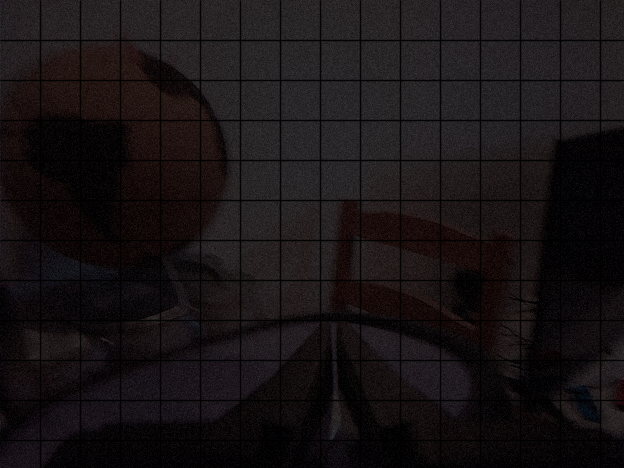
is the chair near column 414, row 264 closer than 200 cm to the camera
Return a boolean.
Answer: True
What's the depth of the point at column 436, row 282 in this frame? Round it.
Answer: About 117 cm
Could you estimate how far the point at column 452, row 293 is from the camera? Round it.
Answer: About 123 cm
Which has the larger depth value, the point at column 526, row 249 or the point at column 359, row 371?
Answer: The point at column 526, row 249
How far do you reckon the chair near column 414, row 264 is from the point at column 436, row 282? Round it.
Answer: About 11 cm
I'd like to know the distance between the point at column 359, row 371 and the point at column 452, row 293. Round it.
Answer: About 120 cm
